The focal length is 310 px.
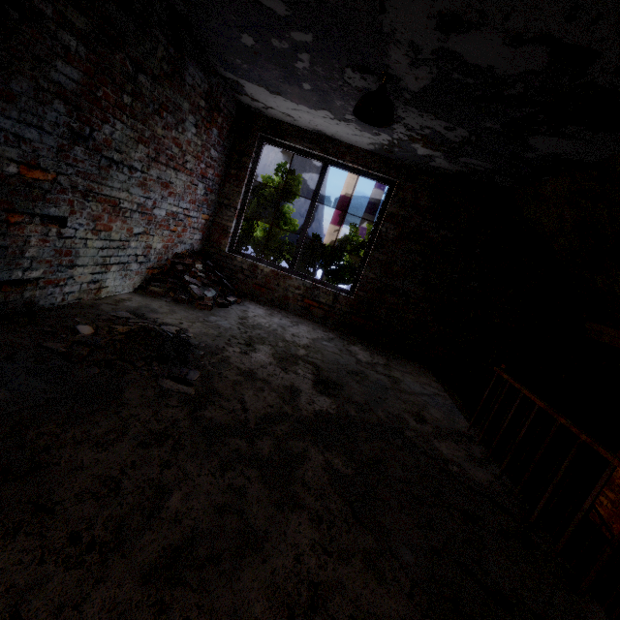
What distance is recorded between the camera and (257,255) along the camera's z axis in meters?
22.0

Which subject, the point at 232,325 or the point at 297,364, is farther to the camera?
the point at 232,325

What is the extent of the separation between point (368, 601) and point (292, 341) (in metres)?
3.24

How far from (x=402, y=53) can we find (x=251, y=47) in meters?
1.78

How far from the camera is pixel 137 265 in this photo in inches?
164

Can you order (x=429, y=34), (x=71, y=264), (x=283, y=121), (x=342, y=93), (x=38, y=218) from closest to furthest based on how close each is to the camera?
(x=429, y=34)
(x=38, y=218)
(x=71, y=264)
(x=342, y=93)
(x=283, y=121)

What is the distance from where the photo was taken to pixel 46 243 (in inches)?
110

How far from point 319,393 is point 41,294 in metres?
2.84

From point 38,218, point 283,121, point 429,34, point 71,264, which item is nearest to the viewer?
point 429,34

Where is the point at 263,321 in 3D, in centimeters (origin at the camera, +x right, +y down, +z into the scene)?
(-75, 18, 497)

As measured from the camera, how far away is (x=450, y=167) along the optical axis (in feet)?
15.8

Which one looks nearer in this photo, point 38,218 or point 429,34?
point 429,34

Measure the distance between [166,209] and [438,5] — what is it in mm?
3710

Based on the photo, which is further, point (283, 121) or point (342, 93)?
point (283, 121)

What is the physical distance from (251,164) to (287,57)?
2.44 meters

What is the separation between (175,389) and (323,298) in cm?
380

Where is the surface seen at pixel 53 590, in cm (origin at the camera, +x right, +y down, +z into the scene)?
(-92, 100, 111)

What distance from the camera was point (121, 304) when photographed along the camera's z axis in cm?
370

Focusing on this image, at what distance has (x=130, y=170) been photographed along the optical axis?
11.3 feet

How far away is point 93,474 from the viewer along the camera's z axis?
1.57 metres

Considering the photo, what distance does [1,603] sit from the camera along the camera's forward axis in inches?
40.8

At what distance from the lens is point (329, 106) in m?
4.20

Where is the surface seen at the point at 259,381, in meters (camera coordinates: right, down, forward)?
(-0.50, 0.70, 3.06)
